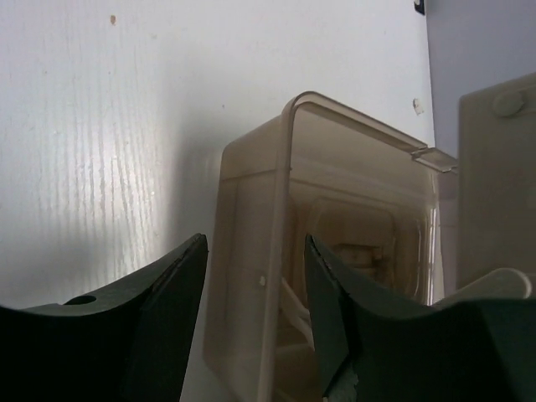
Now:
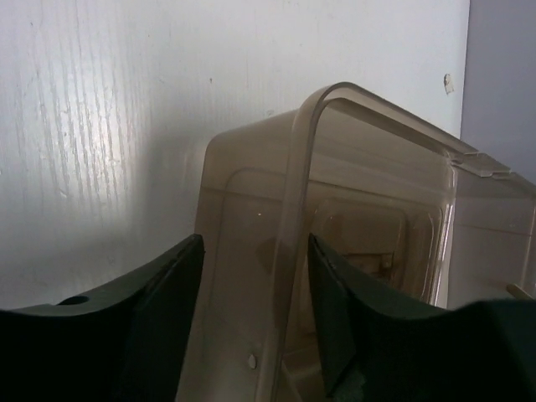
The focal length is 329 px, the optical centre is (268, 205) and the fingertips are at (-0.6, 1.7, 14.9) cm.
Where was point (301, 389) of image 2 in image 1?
[304, 368]
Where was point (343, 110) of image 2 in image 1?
[313, 111]
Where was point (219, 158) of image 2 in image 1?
[230, 163]
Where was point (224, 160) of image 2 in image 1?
[235, 164]
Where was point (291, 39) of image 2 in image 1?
[282, 76]
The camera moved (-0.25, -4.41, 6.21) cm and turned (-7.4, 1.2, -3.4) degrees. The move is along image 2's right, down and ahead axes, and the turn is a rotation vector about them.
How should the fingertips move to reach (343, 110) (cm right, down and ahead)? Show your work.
In image 1: (313, 111)
Lens distortion: small
Corrected for the turn = (313, 111) rotated by (7.4, -1.2, 3.4) degrees = (315, 66)
Shift in y = 66 - 110 = -44 px
Pixels from centre = 66 - 205 = -139 px
Depth = (focal length × move down - pixels from centre × move ahead) / shift = (329 × (-4.41) - (-139) × 6.21) / (-44) = (-1450.89 - (-863.19)) / (-44) = -587.7 / (-44) = 13.4 cm
Right of the camera = (x - centre x) × depth / focal length = (343 - 268) × 13.4 / 329 = 3.1 cm
Down from the camera = (y - centre y) × depth / focal length = (110 - 205) × 13.4 / 329 = -3.9 cm
From the fingertips = (right, down, depth) - fingertips = (3.1, -3.9, 13.4) - (-0.6, 1.7, 14.9) = (3.7, -5.6, -1.5) cm
If I closed now, would that point be between the fingertips? no
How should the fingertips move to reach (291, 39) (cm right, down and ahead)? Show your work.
In image 1: (282, 76)
Lens distortion: small
Corrected for the turn = (282, 76) rotated by (7.4, -1.2, 3.4) degrees = (285, 25)
Shift in y = 25 - 39 = -14 px
Pixels from centre = 25 - 205 = -180 px
Depth = (focal length × move down - pixels from centre × move ahead) / shift = (329 × (-4.41) - (-180) × 6.21) / (-14) = (-1450.89 - (-1117.8)) / (-14) = -333.09 / (-14) = 23.8 cm
Right of the camera = (x - centre x) × depth / focal length = (291 - 268) × 23.8 / 329 = 1.7 cm
Down from the camera = (y - centre y) × depth / focal length = (39 - 205) × 23.8 / 329 = -12.0 cm
From the fingertips = (right, down, depth) - fingertips = (1.7, -12.0, 23.8) - (-0.6, 1.7, 14.9) = (2.3, -13.7, 8.9) cm
If I closed now, would that point be between the fingertips? no
